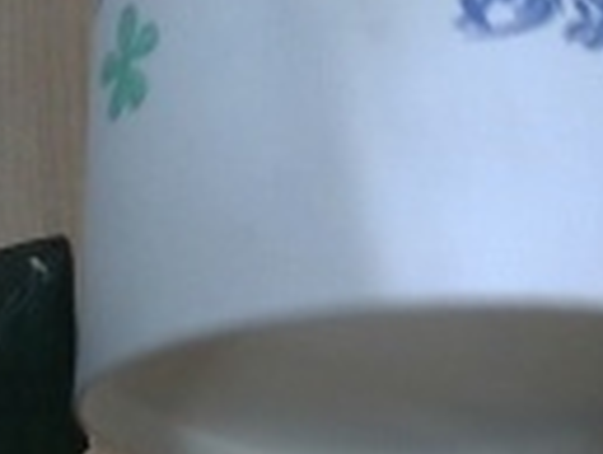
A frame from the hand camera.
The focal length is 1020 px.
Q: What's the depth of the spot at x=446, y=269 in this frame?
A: 0.068 meters from the camera.
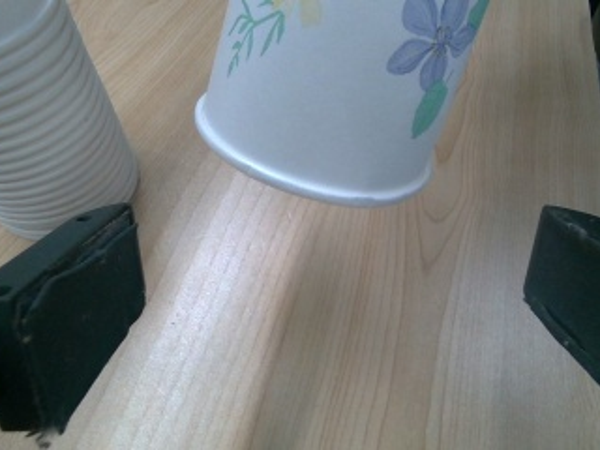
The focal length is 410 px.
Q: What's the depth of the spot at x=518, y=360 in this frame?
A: 0.179 meters from the camera.
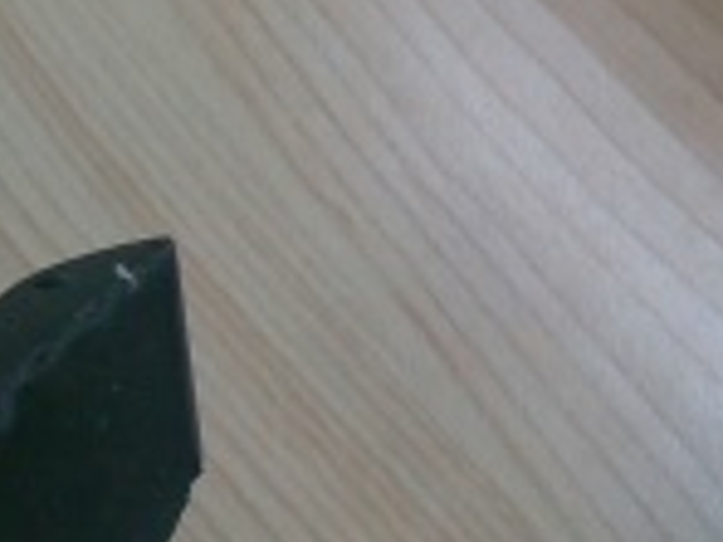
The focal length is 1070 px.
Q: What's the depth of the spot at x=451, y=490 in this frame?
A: 0.159 meters from the camera.
